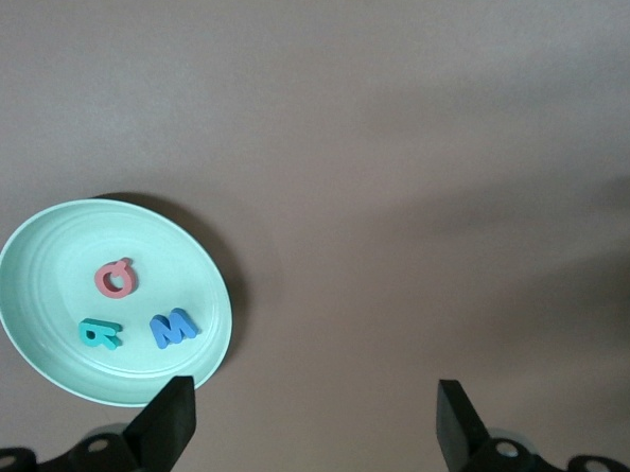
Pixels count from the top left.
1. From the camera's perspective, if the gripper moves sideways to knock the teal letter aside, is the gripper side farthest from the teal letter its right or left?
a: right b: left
a
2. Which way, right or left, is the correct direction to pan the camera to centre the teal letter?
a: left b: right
a
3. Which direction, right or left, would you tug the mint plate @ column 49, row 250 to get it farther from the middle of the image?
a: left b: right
a
